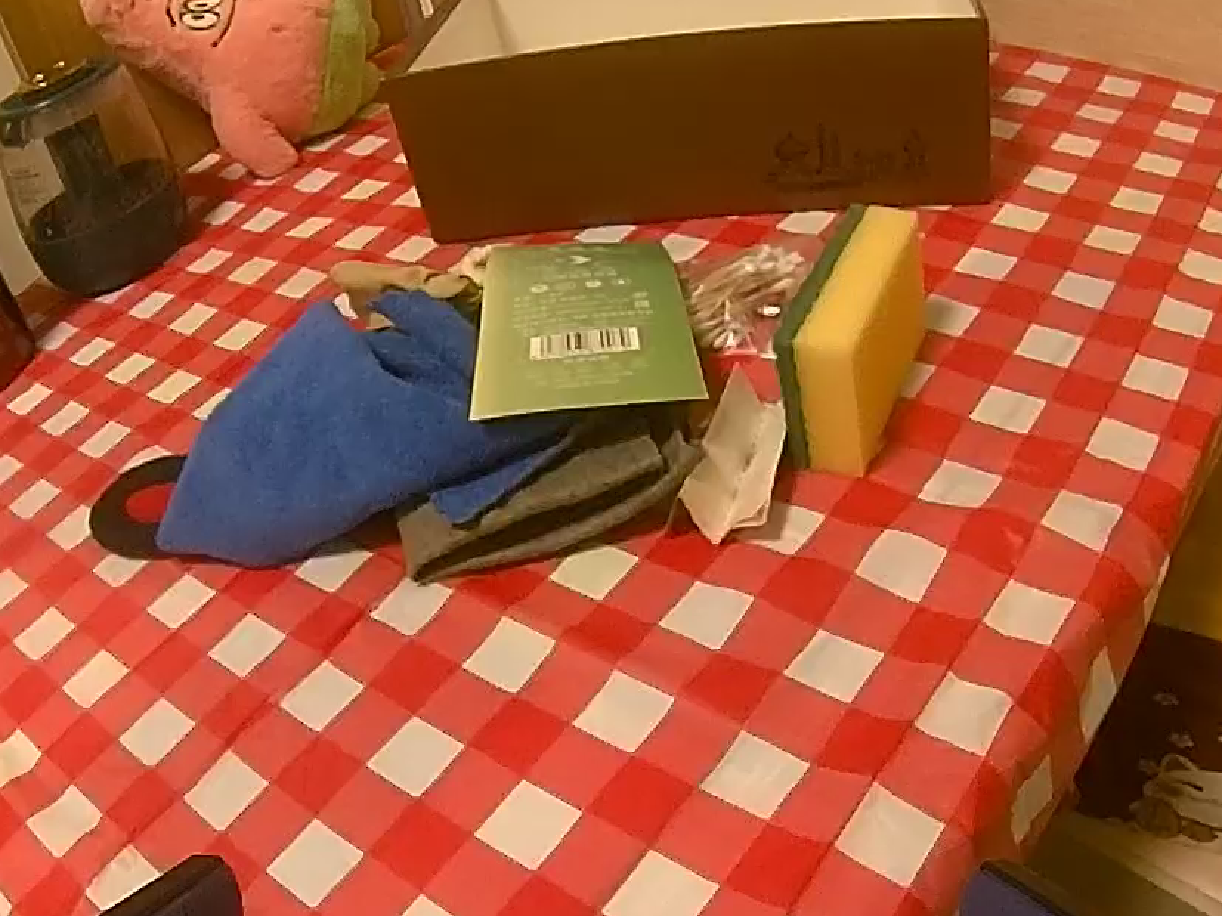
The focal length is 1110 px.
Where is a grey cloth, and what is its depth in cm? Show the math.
Location: (622, 479)
Edge pixels: (404, 549), (695, 446)
Apparent span = sqrt((695 - 404)^2 + (549 - 446)^2) = 309 px
Actual span ≈ 12.6 cm
Distance = focal length * actual span / apparent span = 1110 * 12.6 / 309 = 45.3 cm
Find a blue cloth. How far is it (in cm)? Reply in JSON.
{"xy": [345, 426], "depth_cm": 45.2}
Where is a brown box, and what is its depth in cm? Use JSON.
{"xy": [811, 58], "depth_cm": 52.8}
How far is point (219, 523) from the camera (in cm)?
47.6
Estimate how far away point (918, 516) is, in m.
0.431
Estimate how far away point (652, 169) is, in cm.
59.7
